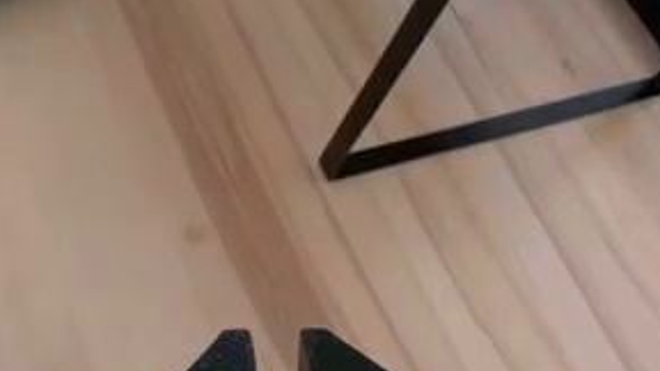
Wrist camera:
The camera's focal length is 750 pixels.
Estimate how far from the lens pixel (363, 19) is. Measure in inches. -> 14.6 in
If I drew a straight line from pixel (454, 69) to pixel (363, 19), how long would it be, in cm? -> 5.0 cm
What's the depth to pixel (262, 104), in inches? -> 12.9 in
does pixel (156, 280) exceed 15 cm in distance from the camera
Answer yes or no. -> Yes
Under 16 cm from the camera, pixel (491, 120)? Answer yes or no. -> No
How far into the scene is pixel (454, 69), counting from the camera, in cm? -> 37.5 cm
